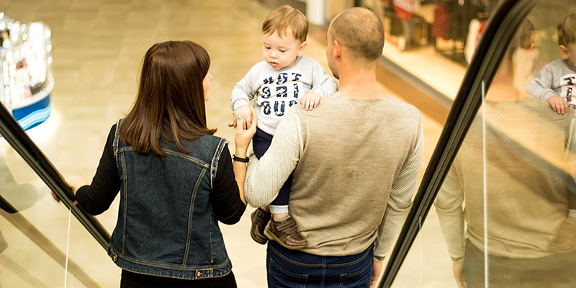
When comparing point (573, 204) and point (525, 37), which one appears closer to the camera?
point (573, 204)

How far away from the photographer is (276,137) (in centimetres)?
177

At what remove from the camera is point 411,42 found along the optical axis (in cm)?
686

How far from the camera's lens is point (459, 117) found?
1873mm

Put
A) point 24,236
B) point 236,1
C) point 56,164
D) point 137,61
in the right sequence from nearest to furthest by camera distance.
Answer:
point 24,236 → point 56,164 → point 137,61 → point 236,1

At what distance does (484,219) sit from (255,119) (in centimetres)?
80

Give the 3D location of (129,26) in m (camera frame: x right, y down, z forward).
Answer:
(-2.33, -1.73, 8.70)

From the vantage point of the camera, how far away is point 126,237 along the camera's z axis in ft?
6.07

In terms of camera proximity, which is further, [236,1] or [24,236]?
[236,1]

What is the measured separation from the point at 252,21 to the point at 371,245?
279 inches

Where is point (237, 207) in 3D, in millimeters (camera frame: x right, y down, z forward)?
(-152, 191, 1799)

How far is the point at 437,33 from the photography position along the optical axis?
6426 mm

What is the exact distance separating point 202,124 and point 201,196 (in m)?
0.21

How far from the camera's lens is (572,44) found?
1396 millimetres

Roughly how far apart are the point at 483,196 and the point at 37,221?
1.87 meters

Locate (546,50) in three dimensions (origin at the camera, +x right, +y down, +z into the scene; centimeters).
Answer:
(70, -25, 160)

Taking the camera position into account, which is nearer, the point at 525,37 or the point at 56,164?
the point at 525,37

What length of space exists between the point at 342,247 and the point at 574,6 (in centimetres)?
101

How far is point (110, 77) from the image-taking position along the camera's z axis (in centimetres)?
709

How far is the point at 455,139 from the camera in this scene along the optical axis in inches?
76.9

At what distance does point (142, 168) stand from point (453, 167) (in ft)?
3.45

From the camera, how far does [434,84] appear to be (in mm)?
6367

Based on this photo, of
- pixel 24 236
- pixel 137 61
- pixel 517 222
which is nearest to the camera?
pixel 517 222
